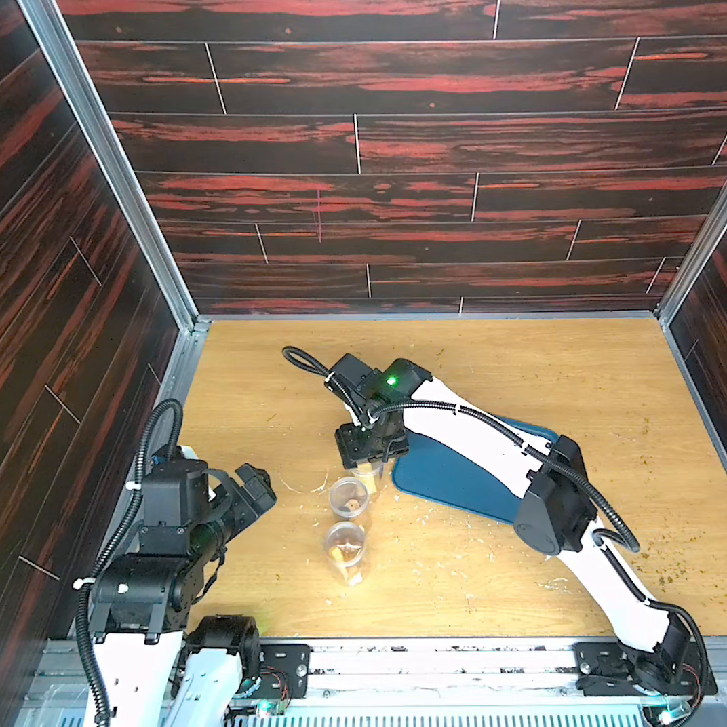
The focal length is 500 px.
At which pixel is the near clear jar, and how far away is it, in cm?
(346, 543), 79.1 cm
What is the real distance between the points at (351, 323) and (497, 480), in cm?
69.8
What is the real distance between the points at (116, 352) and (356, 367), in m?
0.549
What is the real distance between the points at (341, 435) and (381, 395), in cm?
17.6
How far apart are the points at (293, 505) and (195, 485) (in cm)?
41.7
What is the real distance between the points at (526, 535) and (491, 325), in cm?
68.2
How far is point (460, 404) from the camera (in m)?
0.613
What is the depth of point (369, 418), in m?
0.639
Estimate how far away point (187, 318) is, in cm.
123.4
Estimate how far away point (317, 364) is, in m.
0.710
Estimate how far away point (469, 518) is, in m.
0.903
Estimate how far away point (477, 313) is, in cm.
123.6
